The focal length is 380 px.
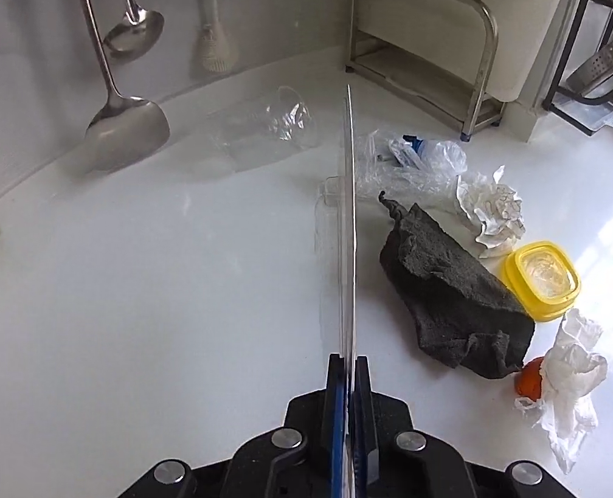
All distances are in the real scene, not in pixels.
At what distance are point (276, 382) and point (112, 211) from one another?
0.253 meters

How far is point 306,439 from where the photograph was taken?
7.9 centimetres

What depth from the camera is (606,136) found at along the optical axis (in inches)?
16.97

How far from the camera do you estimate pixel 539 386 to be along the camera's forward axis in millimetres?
204

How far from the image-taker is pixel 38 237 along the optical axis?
0.343 meters

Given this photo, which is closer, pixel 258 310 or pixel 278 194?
pixel 258 310

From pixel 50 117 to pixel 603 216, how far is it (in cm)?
63.9

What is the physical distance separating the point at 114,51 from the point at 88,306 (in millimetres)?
237

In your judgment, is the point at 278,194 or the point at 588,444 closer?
the point at 588,444

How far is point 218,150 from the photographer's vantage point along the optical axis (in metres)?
0.403

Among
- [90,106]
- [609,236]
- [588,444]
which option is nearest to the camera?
[588,444]

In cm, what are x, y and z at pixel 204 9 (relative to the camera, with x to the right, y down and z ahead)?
(-12.4, -27.3, 35.1)

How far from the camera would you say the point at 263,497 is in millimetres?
59

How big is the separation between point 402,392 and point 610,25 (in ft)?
1.841

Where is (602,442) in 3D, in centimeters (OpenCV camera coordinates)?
(22.4, 14.8, 18.9)

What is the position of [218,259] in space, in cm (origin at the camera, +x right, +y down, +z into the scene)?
(-7.5, 0.9, 31.0)

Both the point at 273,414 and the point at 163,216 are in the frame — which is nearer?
the point at 273,414

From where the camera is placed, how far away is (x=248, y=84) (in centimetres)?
45.1

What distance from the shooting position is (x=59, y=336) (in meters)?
0.270

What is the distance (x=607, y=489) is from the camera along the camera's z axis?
6.50 inches

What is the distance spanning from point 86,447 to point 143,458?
0.052m

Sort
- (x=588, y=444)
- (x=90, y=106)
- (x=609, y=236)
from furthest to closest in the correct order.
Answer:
(x=90, y=106) → (x=609, y=236) → (x=588, y=444)

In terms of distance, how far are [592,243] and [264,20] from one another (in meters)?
0.457
